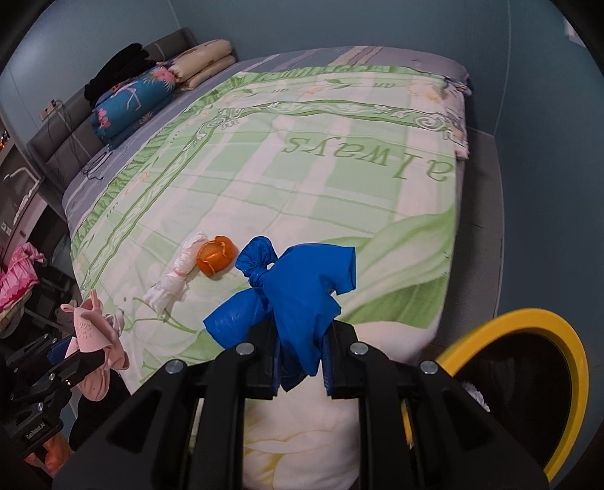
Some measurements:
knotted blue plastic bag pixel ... (298, 298)
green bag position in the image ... not in this picture
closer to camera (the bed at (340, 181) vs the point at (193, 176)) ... the bed at (340, 181)
